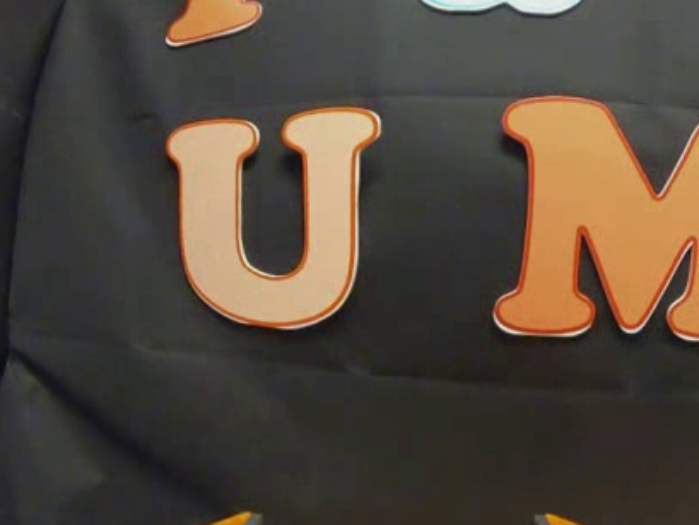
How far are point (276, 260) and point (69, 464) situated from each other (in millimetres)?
565

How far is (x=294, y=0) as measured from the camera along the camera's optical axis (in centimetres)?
71.0

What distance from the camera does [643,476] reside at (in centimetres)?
60.3

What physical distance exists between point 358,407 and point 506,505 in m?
0.259

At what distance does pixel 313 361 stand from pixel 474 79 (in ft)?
1.511

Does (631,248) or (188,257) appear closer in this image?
(631,248)

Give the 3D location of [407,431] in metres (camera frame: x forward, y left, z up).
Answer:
(0.681, -0.074, -0.251)

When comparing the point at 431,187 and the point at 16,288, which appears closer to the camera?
the point at 431,187

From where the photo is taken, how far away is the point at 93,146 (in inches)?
31.71

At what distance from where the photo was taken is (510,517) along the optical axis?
0.656 metres

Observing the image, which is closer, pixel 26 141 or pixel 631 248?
pixel 631 248

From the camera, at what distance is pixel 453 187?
2.116 ft

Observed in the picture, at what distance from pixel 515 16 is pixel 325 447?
700mm

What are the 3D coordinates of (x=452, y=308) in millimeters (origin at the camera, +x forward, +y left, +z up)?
(653, -124, -63)

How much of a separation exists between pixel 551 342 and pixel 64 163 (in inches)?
31.76

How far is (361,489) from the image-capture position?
707mm

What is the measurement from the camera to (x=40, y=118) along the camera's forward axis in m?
0.833

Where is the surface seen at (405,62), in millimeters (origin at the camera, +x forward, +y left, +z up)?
(657, -68, 293)

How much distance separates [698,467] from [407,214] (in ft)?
1.828

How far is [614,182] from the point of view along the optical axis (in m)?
0.582

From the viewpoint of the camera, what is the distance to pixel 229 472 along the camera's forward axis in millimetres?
760
